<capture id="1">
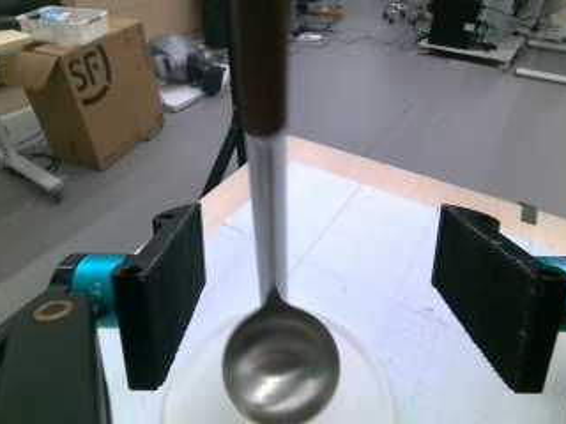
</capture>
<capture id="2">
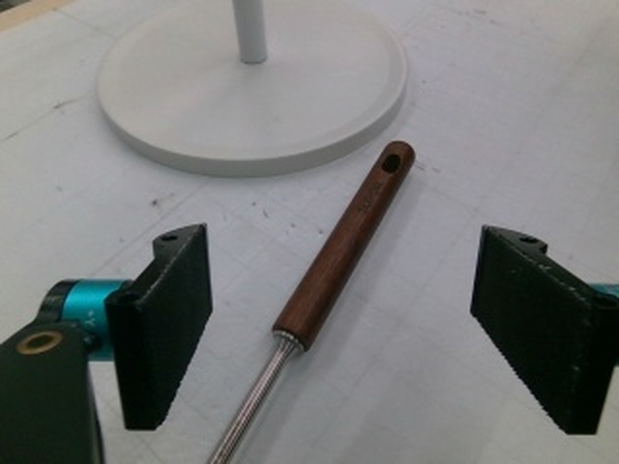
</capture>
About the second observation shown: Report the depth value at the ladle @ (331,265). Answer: Maybe 7.2 inches.
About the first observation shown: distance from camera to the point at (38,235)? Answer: I'd say 57.2 inches.
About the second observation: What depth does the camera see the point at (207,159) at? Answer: Around 9.0 inches.
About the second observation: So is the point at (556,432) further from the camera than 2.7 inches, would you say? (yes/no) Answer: yes
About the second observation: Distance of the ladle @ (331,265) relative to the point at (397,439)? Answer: About 2.8 inches apart.
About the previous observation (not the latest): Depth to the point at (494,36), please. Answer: The depth is 120.8 inches.
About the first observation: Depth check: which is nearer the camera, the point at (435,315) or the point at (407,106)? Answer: Looks like the point at (435,315).
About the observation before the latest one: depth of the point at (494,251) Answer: It's about 3.3 inches away.
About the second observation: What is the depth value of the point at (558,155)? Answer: Approximately 9.8 inches.
